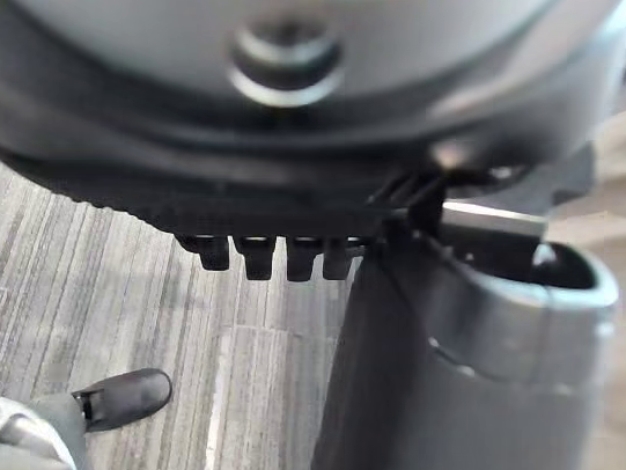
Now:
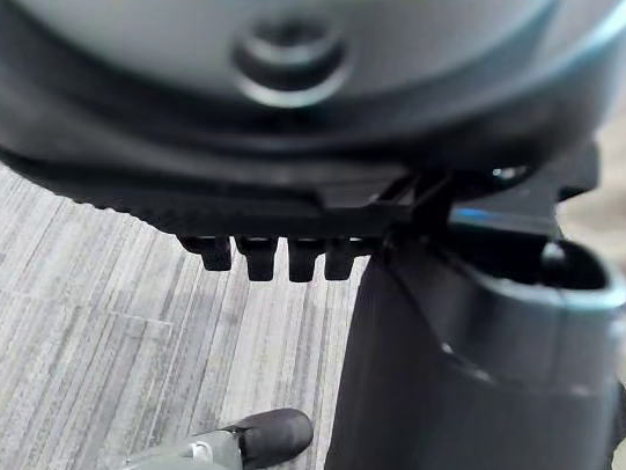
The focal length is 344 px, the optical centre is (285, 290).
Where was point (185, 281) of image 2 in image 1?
[23, 241]
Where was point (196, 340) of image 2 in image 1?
[38, 305]
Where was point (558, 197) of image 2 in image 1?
on the gripper
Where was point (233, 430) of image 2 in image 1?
[77, 395]
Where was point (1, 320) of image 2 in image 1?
out of view
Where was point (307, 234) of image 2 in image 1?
on the gripper
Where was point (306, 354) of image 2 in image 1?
[167, 314]
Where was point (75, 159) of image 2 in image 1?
on the gripper
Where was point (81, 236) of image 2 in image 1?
out of view
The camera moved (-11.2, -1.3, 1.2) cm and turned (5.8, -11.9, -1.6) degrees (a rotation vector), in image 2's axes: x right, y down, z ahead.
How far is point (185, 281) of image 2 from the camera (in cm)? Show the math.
In image 1: (23, 241)
Lens distortion: small
Without the rotation = (23, 241) rotated by (-5.8, 11.9, 1.6) degrees = (124, 275)
Disparity in x = 124 - 185 = -61 px
Pixels from centre = 124 - 285 = -161 px
Depth = (focal length × move right - pixels from centre × move ahead) / disparity = (344 × (-11.2) - (-161) × 1.2) / (-61) = (-3852.8 - (-193.2)) / (-61) = -3659.6 / (-61) = 60.0 cm
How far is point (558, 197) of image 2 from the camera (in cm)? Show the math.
In image 1: it moves with the camera, so can't triangulate
Estimated depth ≈ 4.7 cm
